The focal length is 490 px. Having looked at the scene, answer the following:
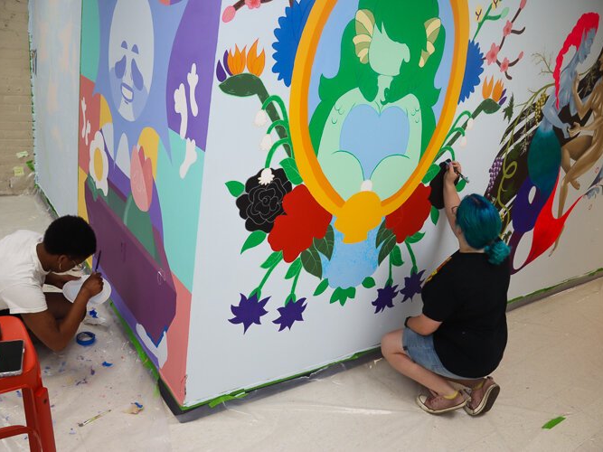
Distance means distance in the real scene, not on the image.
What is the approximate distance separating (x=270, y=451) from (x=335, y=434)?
0.28 m

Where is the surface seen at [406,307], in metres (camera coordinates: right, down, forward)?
(0.52, 0.40, 2.42)

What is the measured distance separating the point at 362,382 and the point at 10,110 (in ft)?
10.9

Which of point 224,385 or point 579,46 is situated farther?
point 579,46

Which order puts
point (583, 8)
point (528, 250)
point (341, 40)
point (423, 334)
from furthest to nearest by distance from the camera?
point (528, 250) > point (583, 8) > point (423, 334) > point (341, 40)

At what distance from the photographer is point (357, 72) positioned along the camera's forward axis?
68.6 inches

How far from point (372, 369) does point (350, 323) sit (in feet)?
0.96

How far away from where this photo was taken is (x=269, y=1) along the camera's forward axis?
147 cm

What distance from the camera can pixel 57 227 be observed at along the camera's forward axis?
183 cm

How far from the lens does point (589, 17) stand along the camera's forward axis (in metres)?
2.52

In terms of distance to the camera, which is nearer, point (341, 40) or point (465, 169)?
point (341, 40)

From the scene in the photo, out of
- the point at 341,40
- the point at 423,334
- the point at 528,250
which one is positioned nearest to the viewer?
the point at 341,40

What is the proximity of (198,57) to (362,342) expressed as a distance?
1.47 meters

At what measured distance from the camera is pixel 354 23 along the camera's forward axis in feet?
5.45

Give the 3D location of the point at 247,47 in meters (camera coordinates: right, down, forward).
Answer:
(-0.16, -0.54, 1.48)

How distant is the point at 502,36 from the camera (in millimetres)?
2110

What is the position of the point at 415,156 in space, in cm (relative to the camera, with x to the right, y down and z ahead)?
(48, -29, 205)

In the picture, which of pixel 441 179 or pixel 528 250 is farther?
pixel 528 250

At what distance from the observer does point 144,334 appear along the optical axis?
7.09 feet

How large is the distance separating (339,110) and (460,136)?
71 centimetres

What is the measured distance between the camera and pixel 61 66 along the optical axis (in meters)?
2.97

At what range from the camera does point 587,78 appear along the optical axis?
2683 mm

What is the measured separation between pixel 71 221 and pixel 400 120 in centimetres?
132
